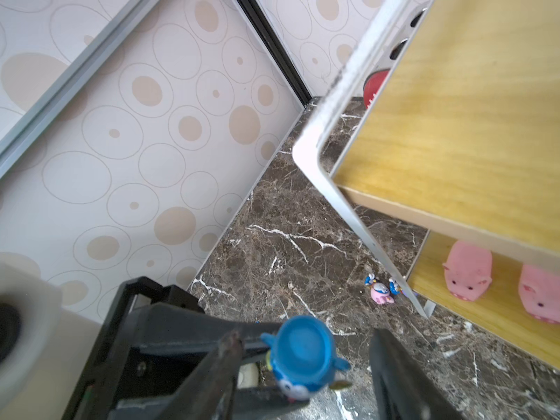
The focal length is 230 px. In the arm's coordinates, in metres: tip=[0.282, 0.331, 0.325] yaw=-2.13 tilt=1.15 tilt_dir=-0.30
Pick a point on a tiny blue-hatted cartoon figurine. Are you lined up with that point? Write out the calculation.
Tiny blue-hatted cartoon figurine: at (305, 357)
Going straight down, the gripper lands at: (308, 342)
Offset right in the image ≈ 0.000 m
Offset up in the image ≈ -0.005 m
Image right, in the arm's axes = (cos(yaw), sin(yaw)) = (cos(-2.13), sin(-2.13)) = (-0.531, -0.848)
Image up, in the arm's axes = (-sin(yaw), cos(yaw)) = (0.848, -0.531)
Move = offset right × image right + offset up × image up = 0.000 × (-0.531, -0.848) + (-0.005) × (0.848, -0.531) = (-0.004, 0.003) m
New position = tip + move = (0.282, 0.331) + (-0.004, 0.003) = (0.278, 0.334) m
Length of the move = √((-0.004)² + 0.003²) = 0.005 m
Lined up (within 0.02 m)? 0.005 < 0.02, so yes
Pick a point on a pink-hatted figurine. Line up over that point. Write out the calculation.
Pink-hatted figurine: at (380, 294)
Going straight down, the gripper lands at: (308, 342)
Offset right in the image ≈ -0.032 m (as if seen from straight overhead; perspective puts the point's pixel right of the landing spot)
Offset up in the image ≈ 0.094 m
Image right, in the arm's axes = (cos(yaw), sin(yaw)) = (cos(-2.13), sin(-2.13)) = (-0.531, -0.848)
Image up, in the arm's axes = (-sin(yaw), cos(yaw)) = (0.848, -0.531)
Move = offset right × image right + offset up × image up = -0.032 × (-0.531, -0.848) + 0.094 × (0.848, -0.531) = (0.097, -0.023) m
New position = tip + move = (0.282, 0.331) + (0.097, -0.023) = (0.379, 0.308) m
Length of the move = √(0.097² + (-0.023)²) = 0.100 m
Lined up already (within 0.02 m)? 0.100 ≥ 0.02, so no
